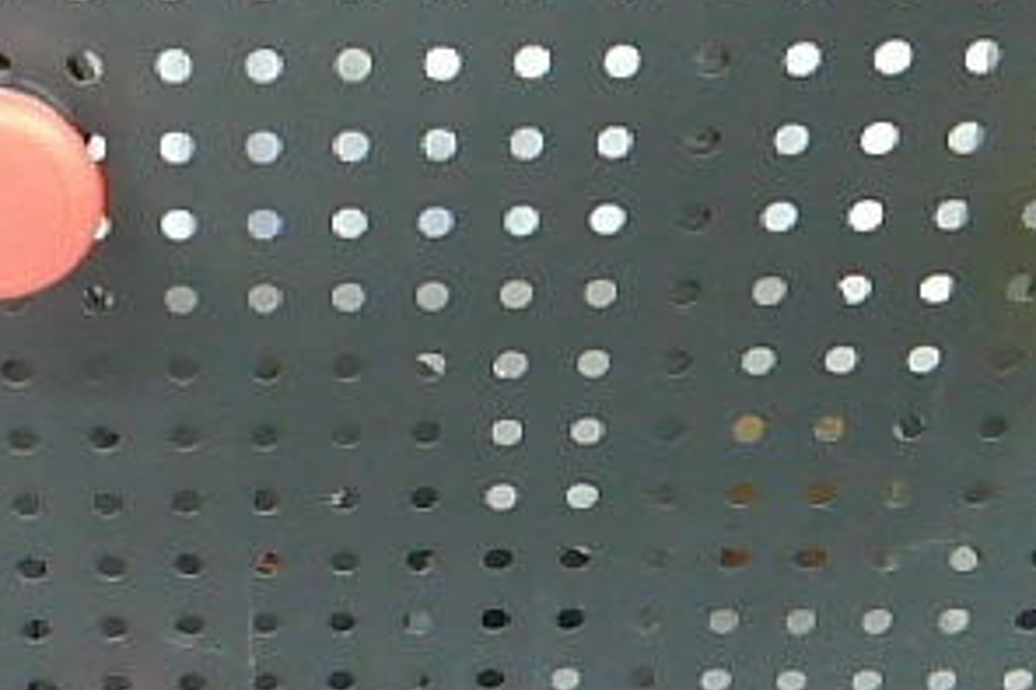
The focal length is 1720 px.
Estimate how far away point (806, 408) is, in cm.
33.8
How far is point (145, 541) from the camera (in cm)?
34.8
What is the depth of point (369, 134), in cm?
30.8
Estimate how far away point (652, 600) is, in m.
0.36
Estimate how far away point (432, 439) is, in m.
0.34
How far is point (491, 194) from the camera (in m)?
0.31
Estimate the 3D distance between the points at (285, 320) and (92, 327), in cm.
3.7
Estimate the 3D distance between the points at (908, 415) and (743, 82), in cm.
8.3
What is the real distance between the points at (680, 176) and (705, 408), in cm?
5.1
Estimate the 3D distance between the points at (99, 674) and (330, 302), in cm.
10.1
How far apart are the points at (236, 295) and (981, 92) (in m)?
0.14
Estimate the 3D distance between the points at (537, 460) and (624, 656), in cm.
5.5
